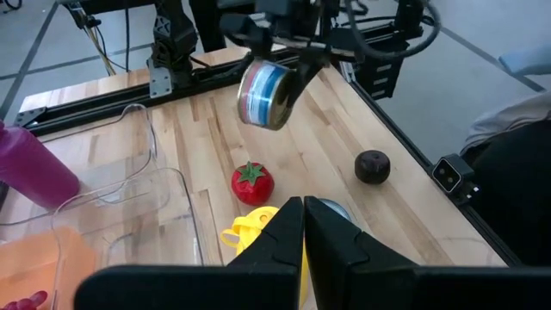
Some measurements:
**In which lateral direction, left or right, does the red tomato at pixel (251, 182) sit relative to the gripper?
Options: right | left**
left

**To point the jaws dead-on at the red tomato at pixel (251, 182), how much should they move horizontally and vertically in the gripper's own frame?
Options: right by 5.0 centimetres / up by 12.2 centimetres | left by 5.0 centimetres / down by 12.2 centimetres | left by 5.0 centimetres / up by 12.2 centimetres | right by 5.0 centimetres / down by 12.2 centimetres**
left by 5.0 centimetres / down by 12.2 centimetres

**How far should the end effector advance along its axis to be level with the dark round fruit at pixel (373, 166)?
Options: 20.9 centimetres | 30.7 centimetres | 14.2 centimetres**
30.7 centimetres

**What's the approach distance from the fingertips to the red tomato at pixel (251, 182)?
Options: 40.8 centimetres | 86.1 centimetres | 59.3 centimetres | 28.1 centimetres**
28.1 centimetres

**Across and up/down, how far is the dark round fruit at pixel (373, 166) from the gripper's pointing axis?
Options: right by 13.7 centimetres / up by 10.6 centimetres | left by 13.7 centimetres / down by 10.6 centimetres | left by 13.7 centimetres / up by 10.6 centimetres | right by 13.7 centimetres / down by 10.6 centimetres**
right by 13.7 centimetres / down by 10.6 centimetres

